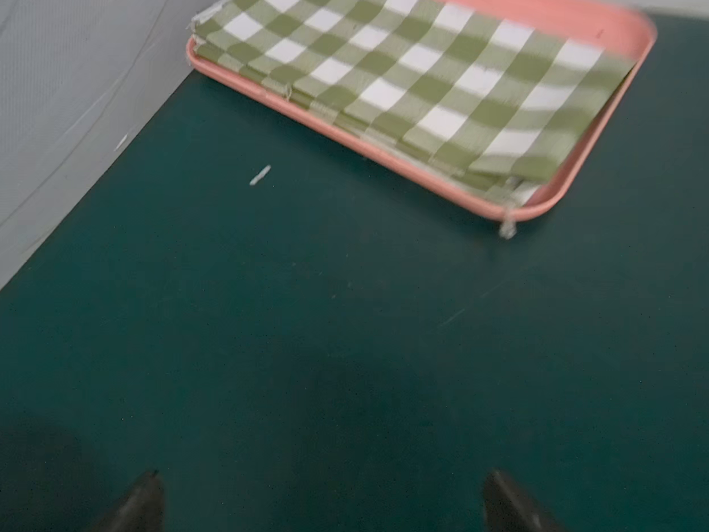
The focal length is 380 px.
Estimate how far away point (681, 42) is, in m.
0.282
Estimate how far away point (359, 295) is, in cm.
20.2
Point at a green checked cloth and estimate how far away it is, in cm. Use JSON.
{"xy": [477, 95], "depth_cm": 24.8}
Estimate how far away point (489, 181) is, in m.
0.215
